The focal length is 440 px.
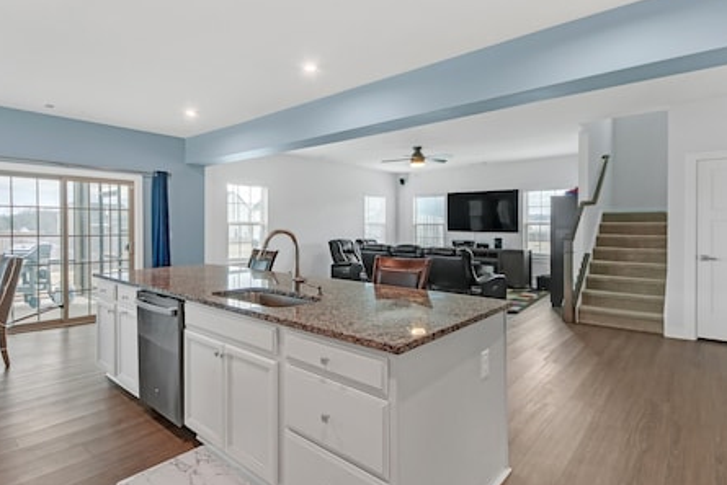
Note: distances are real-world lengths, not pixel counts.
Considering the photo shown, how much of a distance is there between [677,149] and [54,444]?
628 cm

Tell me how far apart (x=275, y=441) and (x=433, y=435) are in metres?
0.72

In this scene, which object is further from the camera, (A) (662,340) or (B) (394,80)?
(A) (662,340)

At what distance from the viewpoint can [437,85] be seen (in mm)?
3542

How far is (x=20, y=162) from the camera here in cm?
465

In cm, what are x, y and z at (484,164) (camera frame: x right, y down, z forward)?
(258, -173, 970)

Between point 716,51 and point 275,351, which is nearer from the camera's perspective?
point 275,351

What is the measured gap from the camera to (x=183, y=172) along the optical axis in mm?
6255

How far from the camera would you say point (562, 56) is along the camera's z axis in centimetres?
292

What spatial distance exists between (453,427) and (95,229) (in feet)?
17.7

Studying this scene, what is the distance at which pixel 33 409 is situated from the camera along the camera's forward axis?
288 centimetres

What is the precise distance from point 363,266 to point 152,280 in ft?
18.3

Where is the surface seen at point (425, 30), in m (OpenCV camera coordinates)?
(0.41, -1.45, 2.95)

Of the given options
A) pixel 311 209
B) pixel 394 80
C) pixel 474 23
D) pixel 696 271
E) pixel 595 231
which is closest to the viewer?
pixel 474 23

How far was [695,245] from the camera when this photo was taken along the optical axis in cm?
504

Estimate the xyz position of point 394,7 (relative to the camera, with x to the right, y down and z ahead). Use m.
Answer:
(0.18, -1.45, 2.65)

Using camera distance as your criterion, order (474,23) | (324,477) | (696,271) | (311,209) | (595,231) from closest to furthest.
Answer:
1. (324,477)
2. (474,23)
3. (696,271)
4. (595,231)
5. (311,209)

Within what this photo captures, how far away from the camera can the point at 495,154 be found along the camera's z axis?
840 centimetres

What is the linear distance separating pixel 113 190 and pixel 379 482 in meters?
5.50

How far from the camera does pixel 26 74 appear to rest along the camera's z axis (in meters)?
3.53

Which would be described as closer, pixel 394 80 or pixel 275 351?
pixel 275 351

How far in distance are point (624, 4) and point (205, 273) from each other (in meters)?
3.43

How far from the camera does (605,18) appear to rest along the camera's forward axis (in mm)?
2750
